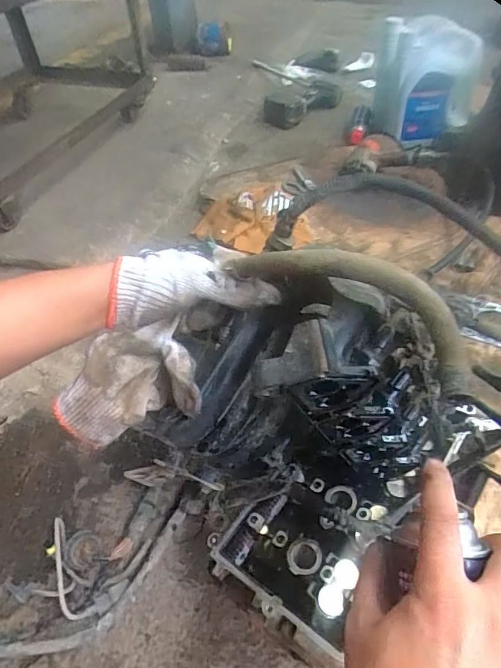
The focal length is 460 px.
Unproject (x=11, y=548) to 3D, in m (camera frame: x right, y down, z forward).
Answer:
(-0.328, 0.293, 0.630)

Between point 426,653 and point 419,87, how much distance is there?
1275 millimetres

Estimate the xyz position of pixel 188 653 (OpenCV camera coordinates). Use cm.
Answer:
(-7.3, 37.3, 53.7)

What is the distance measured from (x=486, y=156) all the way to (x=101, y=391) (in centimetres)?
98.0

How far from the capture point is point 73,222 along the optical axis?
1.149 m

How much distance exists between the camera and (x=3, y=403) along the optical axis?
2.567 ft

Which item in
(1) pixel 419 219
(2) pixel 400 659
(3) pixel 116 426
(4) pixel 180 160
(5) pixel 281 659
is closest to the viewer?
(2) pixel 400 659

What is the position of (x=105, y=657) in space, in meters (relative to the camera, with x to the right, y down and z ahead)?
(-0.169, 0.377, 0.537)

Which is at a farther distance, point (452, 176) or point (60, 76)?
point (60, 76)

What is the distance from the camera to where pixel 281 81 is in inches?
66.09

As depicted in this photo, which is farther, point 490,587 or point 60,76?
point 60,76

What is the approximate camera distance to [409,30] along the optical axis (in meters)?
1.079

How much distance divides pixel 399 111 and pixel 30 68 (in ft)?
4.462

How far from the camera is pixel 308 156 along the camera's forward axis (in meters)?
1.256

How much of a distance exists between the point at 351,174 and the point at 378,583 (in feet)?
3.490

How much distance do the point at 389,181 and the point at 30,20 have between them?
2191 millimetres

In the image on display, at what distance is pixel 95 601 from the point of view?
0.556m

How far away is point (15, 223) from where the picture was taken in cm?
109.0

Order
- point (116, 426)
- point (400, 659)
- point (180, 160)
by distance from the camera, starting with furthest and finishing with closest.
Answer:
point (180, 160) > point (116, 426) > point (400, 659)

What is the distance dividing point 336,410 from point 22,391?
2.130 ft

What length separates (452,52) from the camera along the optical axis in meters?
1.119

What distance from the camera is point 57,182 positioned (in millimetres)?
1221

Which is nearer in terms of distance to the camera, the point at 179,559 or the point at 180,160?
the point at 179,559
